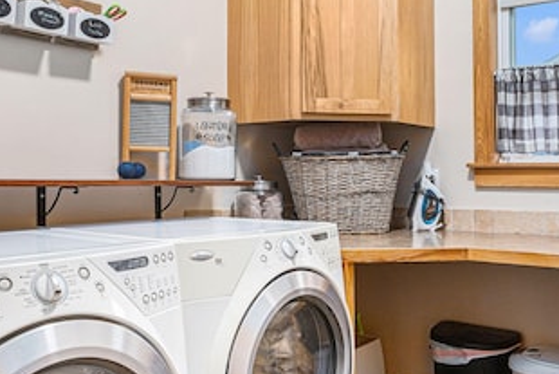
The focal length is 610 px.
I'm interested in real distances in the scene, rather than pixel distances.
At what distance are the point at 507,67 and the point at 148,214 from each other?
1672mm

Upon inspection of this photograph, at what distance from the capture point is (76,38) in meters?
2.04

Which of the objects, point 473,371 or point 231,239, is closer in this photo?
point 231,239

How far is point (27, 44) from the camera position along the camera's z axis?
6.55 feet

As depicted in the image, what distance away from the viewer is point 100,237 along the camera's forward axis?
161cm

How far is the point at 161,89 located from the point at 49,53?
0.39 meters

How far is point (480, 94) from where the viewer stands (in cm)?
264

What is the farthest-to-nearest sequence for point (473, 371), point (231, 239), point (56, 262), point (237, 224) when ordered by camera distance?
point (473, 371) → point (237, 224) → point (231, 239) → point (56, 262)

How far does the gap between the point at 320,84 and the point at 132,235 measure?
1131mm

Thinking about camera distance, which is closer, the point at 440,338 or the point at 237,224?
the point at 237,224

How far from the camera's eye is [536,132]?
2551mm

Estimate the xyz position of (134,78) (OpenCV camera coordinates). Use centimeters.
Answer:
(-51, -39, 220)

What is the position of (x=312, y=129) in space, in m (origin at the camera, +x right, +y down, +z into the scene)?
(0.15, -0.25, 2.63)

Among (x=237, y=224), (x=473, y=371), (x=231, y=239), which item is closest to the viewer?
(x=231, y=239)

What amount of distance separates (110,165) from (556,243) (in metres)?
1.65

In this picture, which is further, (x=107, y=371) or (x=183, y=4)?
(x=183, y=4)

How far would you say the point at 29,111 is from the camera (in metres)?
2.00

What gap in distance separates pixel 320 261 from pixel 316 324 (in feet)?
0.66

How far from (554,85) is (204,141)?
4.86 feet

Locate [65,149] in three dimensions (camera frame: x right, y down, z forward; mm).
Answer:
(-700, -129, 2094)

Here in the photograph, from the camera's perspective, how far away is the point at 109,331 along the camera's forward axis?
1.20m

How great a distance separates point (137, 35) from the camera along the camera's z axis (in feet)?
7.63

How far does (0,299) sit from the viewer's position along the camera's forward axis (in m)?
1.09
